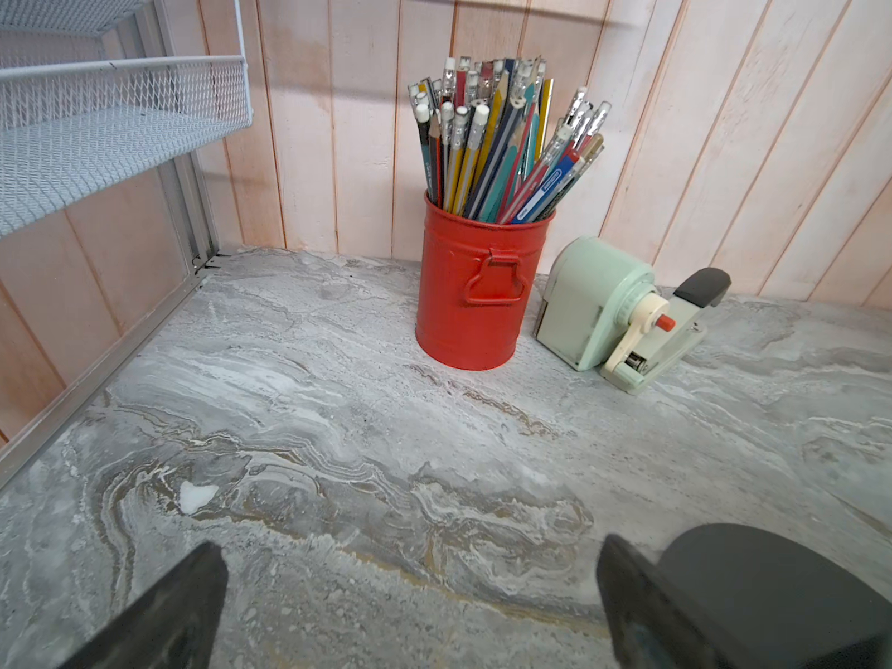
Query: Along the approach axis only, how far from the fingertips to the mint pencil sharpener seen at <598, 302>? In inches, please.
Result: 7.5 in
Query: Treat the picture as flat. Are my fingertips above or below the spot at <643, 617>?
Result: above
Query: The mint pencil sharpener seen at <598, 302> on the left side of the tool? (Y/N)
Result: N
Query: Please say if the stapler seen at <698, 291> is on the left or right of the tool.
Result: right
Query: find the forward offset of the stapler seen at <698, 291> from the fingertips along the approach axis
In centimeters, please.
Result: 23.5 cm
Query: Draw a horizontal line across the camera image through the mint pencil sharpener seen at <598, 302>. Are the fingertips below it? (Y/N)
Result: Y
